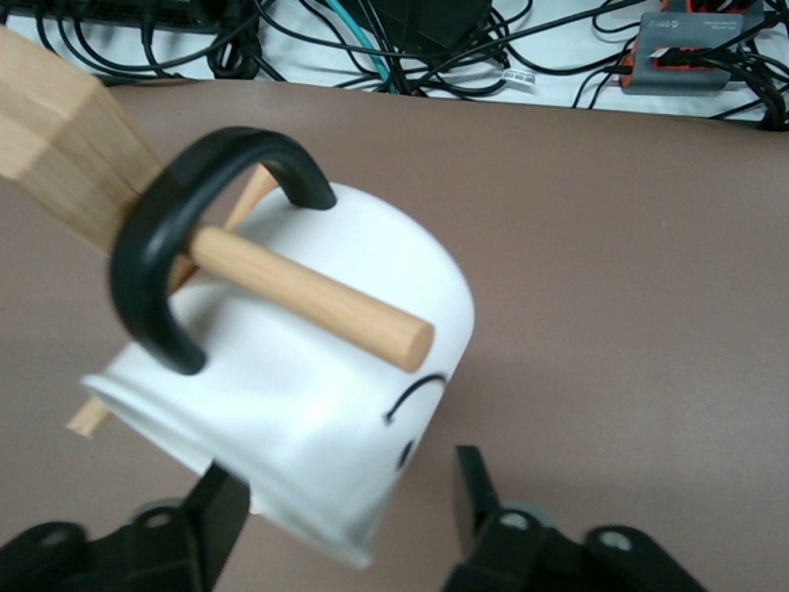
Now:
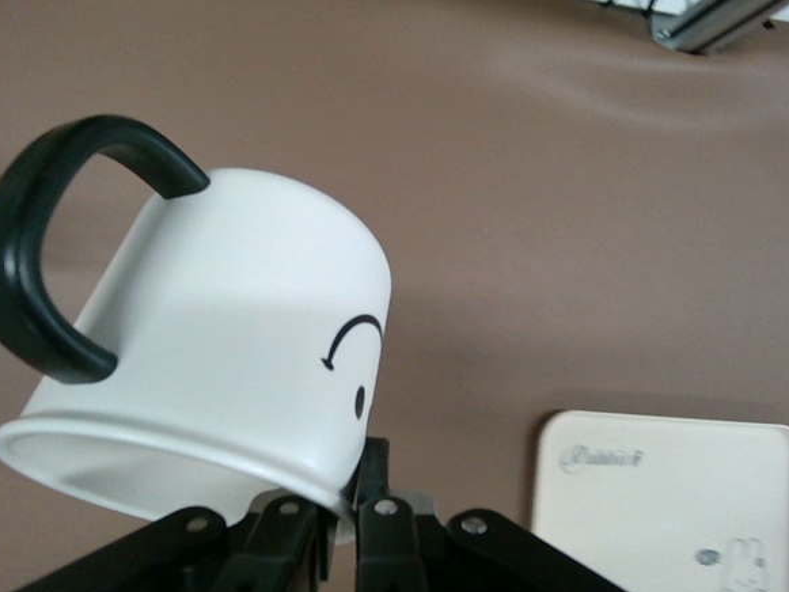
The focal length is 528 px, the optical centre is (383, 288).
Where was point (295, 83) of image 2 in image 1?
[665, 238]
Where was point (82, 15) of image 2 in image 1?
[461, 185]
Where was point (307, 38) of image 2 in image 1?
[671, 194]
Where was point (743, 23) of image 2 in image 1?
out of view
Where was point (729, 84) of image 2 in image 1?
out of view
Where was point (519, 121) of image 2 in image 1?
out of view
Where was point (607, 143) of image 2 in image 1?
out of view
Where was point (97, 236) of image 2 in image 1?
[484, 401]
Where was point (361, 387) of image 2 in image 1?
moved
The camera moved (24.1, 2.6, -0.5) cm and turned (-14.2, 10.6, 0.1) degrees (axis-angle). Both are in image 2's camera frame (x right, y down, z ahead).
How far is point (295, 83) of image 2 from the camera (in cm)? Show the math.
In image 1: (665, 238)
Lens distortion: small
Without the rotation = (665, 238) rotated by (14.2, -10.6, -0.1) degrees = (560, 109)
Parallax in x = 560 - 295 = 265 px
Pixels from centre = 560 - 383 = 177 px
Depth = (focal length × move right - pixels from centre × move ahead) / parallax = (528 × 24.1 - 177 × (-0.5)) / 265 = (12724.8 - (-88.5)) / 265 = 12813.3 / 265 = 48.4 cm
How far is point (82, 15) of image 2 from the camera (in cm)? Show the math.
In image 1: (461, 185)
Lens distortion: small
Without the rotation = (461, 185) rotated by (14.2, -10.6, -0.1) degrees = (364, 41)
Parallax in x = 364 - 82 = 282 px
Pixels from centre = 364 - 383 = -19 px
Depth = (focal length × move right - pixels from centre × move ahead) / parallax = (528 × 24.1 - (-19) × (-0.5)) / 282 = (12724.8 - 9.5) / 282 = 12715.3 / 282 = 45.1 cm
